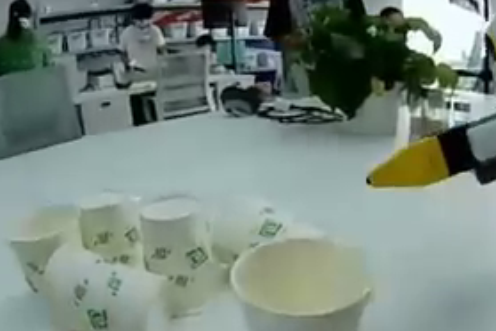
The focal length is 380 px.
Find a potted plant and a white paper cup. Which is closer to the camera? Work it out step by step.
Potted plant: at (361, 66), depth ≈ 74.4 cm
White paper cup: at (176, 237), depth ≈ 27.0 cm
Comparison: 27.0 < 74.4
Closer: white paper cup
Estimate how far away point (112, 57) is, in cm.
457.3
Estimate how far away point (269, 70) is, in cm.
542.7
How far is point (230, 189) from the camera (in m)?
0.55
